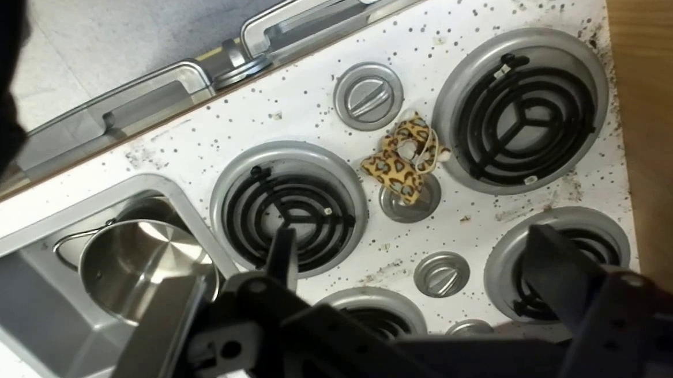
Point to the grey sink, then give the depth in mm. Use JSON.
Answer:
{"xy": [30, 307], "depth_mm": 452}

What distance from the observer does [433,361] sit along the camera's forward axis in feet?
0.29

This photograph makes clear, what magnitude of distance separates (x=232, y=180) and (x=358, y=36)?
15.0 centimetres

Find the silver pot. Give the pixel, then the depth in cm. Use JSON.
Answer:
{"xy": [139, 267], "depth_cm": 42.4}

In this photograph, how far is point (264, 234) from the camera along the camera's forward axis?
14.81 inches

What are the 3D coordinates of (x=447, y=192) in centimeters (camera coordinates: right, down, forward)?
(9.9, 0.3, 37.4)

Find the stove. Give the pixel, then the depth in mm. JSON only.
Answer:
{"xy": [384, 253], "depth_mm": 403}

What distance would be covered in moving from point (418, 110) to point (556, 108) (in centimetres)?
10.3

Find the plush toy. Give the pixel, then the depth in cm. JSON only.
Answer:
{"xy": [391, 168], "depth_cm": 34.0}

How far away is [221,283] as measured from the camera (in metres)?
0.41

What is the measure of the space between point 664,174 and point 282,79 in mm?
295

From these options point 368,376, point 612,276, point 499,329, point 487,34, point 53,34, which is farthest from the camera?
point 53,34

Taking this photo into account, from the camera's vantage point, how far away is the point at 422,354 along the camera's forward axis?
0.09m

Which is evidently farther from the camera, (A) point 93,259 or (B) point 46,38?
(B) point 46,38

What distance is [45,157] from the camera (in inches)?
15.72

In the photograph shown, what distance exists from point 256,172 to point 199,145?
0.165 ft

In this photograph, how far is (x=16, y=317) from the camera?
0.44 meters

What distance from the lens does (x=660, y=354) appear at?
0.366ft

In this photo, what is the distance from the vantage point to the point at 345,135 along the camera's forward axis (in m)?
0.34

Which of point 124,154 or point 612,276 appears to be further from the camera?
point 124,154

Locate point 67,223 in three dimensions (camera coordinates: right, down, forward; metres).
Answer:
(-0.222, 0.028, 0.352)
